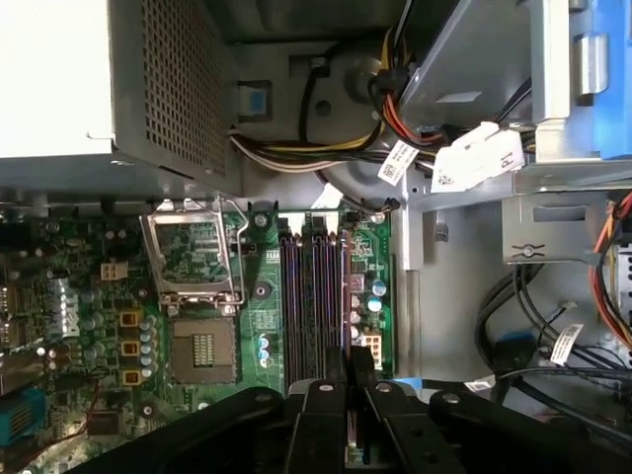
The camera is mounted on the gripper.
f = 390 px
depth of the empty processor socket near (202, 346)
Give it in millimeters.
244 millimeters.
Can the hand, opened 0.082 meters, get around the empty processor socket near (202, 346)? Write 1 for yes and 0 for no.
1
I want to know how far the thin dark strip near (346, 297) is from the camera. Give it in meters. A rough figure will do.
0.24 meters.
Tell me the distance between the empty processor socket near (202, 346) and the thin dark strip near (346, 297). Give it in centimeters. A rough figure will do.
9 centimeters.
